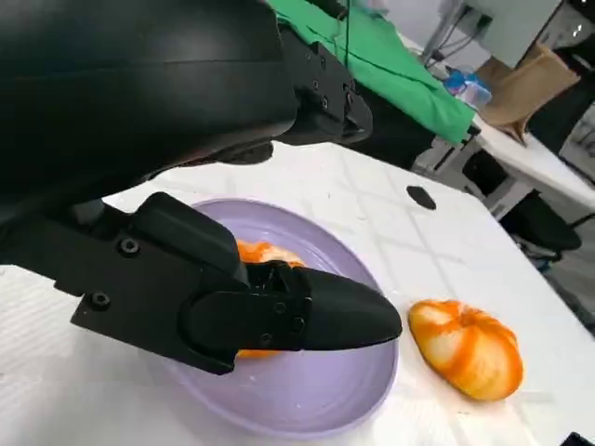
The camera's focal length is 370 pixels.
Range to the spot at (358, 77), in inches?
27.6 inches.
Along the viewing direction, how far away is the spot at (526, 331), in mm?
447 millimeters.
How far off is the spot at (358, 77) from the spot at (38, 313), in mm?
Approximately 651 millimeters.
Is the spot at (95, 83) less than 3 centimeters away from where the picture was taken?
no
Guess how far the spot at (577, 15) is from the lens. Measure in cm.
439.5 centimeters from the camera.
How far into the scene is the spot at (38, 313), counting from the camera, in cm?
Estimated at 20.8 centimeters.
